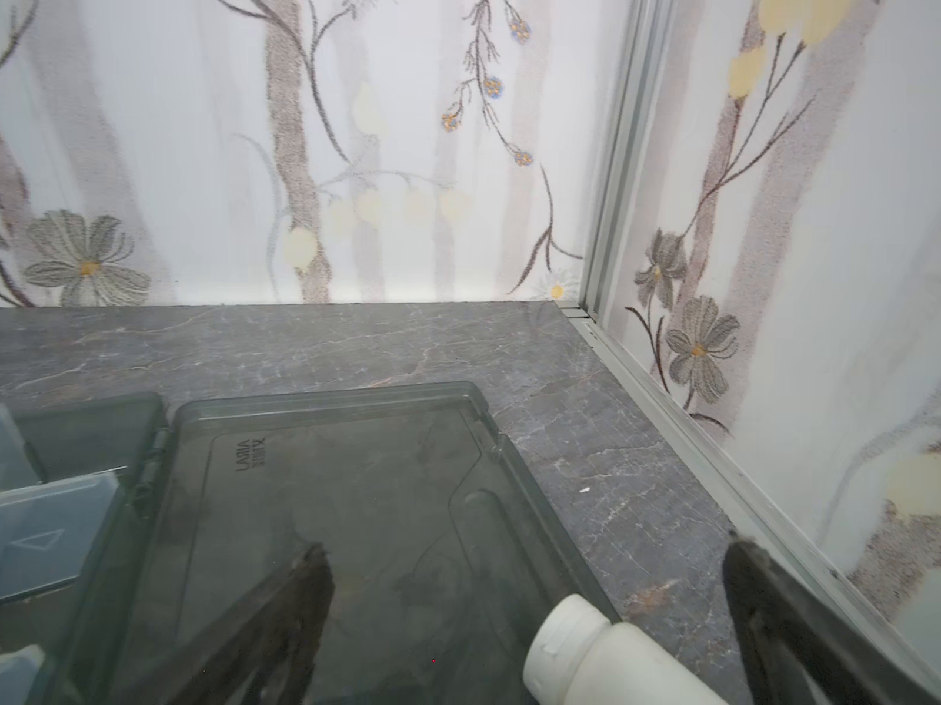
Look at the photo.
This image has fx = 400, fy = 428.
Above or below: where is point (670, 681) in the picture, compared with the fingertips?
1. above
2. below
2.
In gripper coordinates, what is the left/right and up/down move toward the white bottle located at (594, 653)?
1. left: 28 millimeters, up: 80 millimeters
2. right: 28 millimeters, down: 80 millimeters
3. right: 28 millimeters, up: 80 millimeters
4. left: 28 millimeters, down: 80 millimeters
2.
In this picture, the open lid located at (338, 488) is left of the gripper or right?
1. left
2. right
1.
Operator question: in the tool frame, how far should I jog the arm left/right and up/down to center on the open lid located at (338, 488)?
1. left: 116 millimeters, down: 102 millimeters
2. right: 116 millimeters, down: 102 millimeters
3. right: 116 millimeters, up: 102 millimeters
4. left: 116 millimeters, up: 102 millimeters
1.
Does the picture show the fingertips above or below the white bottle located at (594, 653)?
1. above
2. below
1.
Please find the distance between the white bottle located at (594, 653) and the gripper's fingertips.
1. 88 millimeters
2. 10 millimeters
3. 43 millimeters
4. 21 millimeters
1.
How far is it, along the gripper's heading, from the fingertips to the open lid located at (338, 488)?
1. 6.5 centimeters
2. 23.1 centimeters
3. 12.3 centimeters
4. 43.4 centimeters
3.
